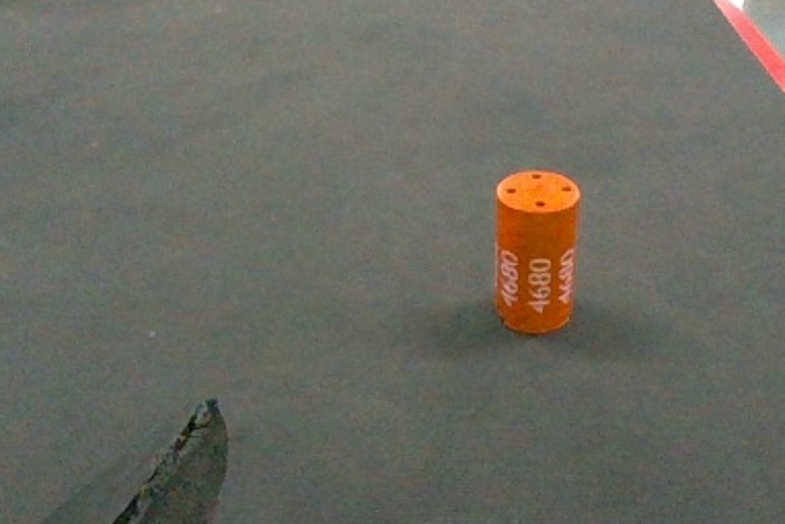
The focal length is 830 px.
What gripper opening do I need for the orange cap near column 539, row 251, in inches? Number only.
1.7

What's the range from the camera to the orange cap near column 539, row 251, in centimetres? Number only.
43.2

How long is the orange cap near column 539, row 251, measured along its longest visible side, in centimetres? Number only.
8.9

